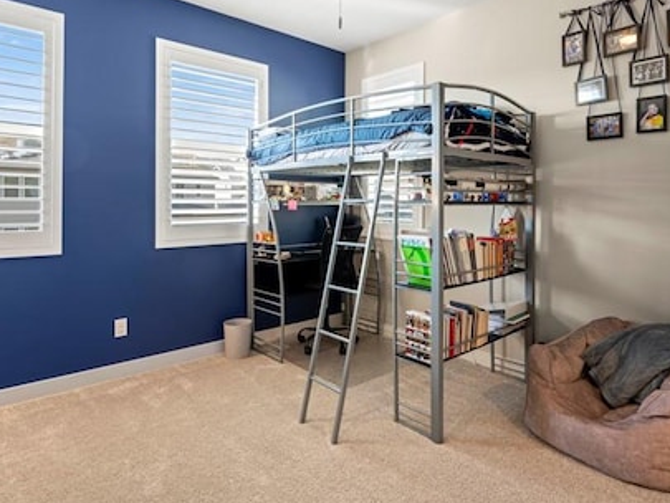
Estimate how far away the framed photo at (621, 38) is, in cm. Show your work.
Opposite edges: (602, 45), (640, 35)
Physical span: about 24.4 cm
Span in the image = sqrt((640 - 602)^2 + (45 - 35)^2) = 39 px
Focal length: about 460 px
Distance from the camera = focal length * physical span / span in the image = 460 * 24.4 / 39 = 287.8 cm
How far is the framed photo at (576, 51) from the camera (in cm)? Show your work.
Opposite edges: (574, 31), (574, 65)
Physical span: about 22.9 cm
Span in the image = 65 - 31 = 34 px
Distance from the camera = focal length * physical span / span in the image = 460 * 22.9 / 34 = 309.8 cm
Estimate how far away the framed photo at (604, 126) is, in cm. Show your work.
Opposite edges: (585, 126), (623, 126)
Physical span: about 24.1 cm
Span in the image = 623 - 585 = 38 px
Distance from the camera = focal length * physical span / span in the image = 460 * 24.1 / 38 = 291.7 cm
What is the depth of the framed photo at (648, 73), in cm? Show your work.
Opposite edges: (628, 74), (669, 68)
Physical span: about 24.2 cm
Span in the image = sqrt((669 - 628)^2 + (74 - 68)^2) = 41 px
Distance from the camera = focal length * physical span / span in the image = 460 * 24.2 / 41 = 271.5 cm
